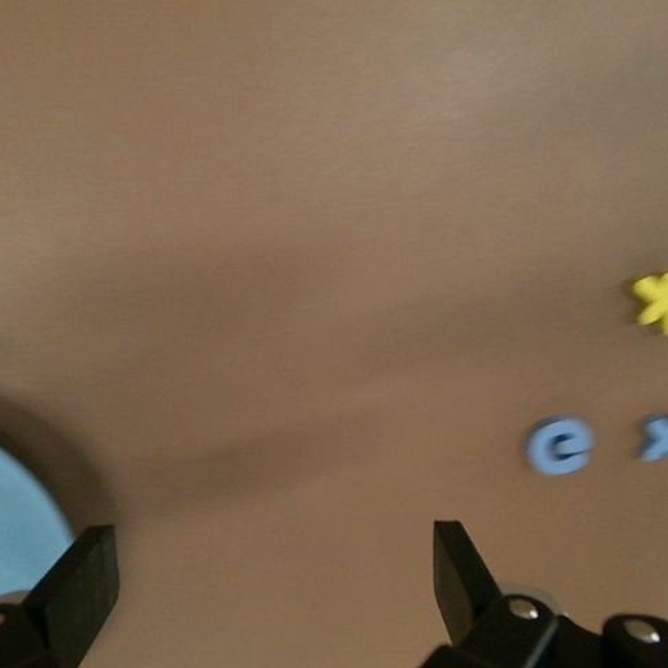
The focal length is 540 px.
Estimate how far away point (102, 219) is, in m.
0.253
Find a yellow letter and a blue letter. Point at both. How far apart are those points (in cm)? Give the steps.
Yellow letter: at (664, 295), depth ≈ 26.8 cm
Blue letter: at (560, 441), depth ≈ 28.8 cm
Gap in the image plane ≈ 8.9 cm
Depth gap = 28.8 - 26.8 = 2.0 cm
Total distance = √(gap in the image plane² + depth gap²) = √(8.9² + 2.0²) = 9.1 cm
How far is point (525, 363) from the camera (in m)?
0.281
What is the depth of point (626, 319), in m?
0.278
